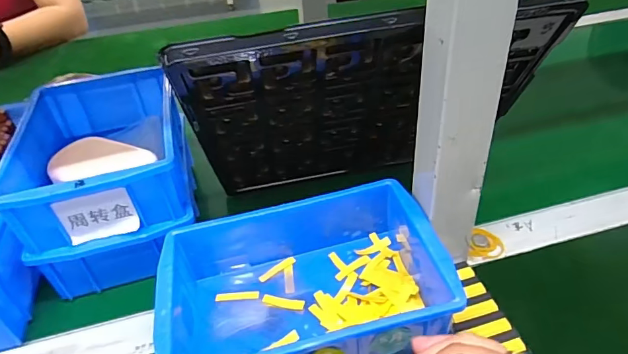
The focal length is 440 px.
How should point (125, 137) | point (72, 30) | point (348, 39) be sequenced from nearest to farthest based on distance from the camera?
1. point (348, 39)
2. point (125, 137)
3. point (72, 30)

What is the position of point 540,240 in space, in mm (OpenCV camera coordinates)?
(206, 58, 398)

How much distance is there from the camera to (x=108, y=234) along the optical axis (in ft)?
1.20

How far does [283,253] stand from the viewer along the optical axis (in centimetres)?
40.0

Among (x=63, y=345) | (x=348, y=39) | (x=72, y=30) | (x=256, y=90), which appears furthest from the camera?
(x=72, y=30)

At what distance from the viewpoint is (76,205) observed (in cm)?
34.6

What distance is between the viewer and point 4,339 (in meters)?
0.36

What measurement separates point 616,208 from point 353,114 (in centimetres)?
27.3

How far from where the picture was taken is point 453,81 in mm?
269

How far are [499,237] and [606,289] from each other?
0.09 m

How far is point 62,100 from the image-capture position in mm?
470

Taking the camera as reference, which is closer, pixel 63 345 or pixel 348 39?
pixel 348 39

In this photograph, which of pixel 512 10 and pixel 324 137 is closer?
pixel 512 10

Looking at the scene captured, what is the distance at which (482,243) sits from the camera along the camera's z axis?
394 mm

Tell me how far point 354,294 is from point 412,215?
8.0 cm

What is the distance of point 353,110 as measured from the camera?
1.246 ft

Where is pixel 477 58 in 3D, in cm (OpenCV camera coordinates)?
(9.9, -7.2, 26.4)

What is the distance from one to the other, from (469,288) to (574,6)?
220mm

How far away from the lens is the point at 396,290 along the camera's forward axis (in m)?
0.35

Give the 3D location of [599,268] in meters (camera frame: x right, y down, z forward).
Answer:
(0.239, 0.077, 0.364)

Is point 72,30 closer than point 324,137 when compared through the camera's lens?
No

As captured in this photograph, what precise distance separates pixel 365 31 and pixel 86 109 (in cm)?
33.9
